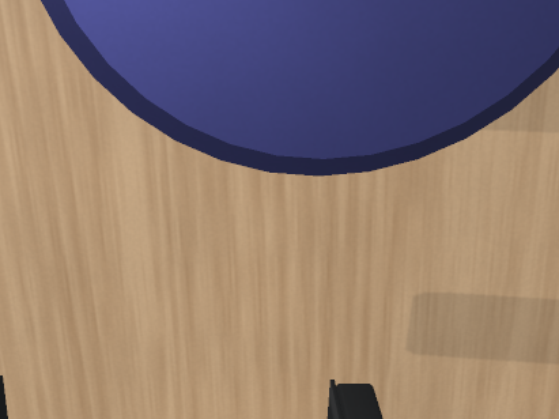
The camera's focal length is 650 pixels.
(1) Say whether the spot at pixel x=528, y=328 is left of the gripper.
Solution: Nope.
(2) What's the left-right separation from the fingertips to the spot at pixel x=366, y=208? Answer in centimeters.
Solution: 3.8 to the right
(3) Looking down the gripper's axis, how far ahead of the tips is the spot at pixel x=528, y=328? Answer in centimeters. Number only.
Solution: 3.5
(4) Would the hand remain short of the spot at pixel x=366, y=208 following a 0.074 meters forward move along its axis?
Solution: Nope.
